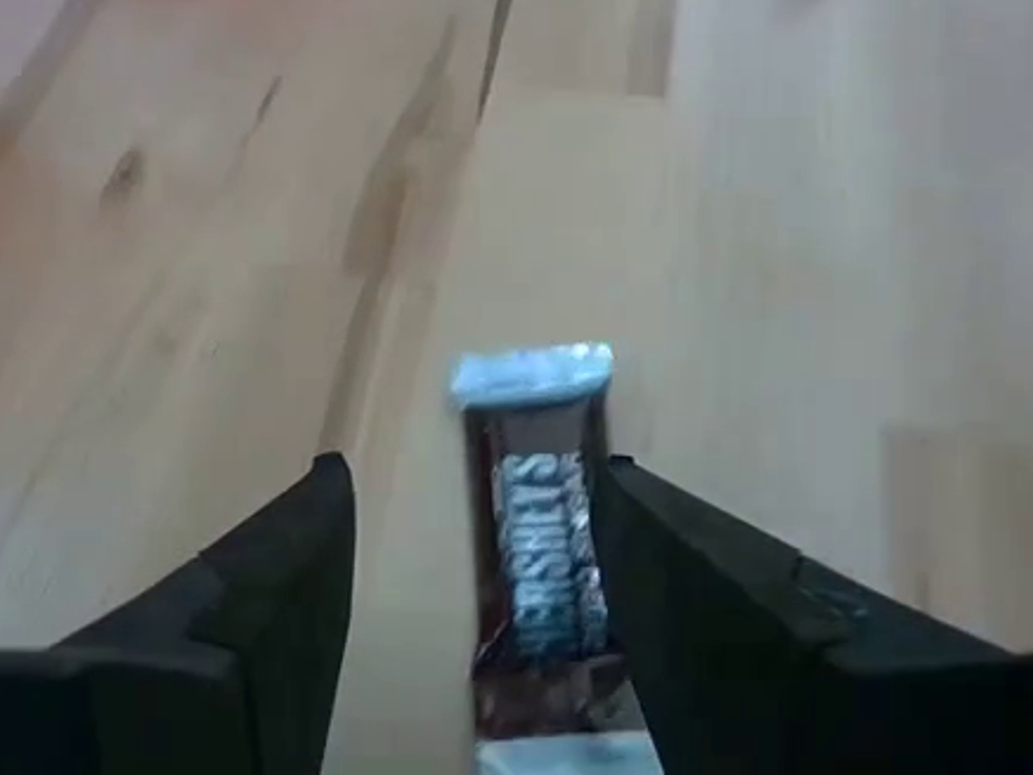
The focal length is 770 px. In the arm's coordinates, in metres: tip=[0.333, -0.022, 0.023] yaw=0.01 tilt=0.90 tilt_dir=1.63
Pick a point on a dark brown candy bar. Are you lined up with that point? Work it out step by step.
Dark brown candy bar: at (537, 544)
Going straight down, the gripper lands at: (474, 561)
Error right in the image ≈ 0.011 m
Error up in the image ≈ 0.002 m
Image right, in the arm's axes = (cos(yaw), sin(yaw)) = (cos(0.01), sin(0.01)) = (1.000, 0.010)
Image up, in the arm's axes = (-sin(yaw), cos(yaw)) = (-0.010, 1.000)
Move = error right × image right + error up × image up = 0.011 × (1.000, 0.010) + 0.002 × (-0.010, 1.000) = (0.011, 0.002) m
Goal = tip + move = (0.333, -0.022) + (0.011, 0.002) = (0.344, -0.020) m
Distance to move = √(0.011² + 0.002²) = 0.011 m
Lined up (within 0.02 m)? 0.011 < 0.02, so yes
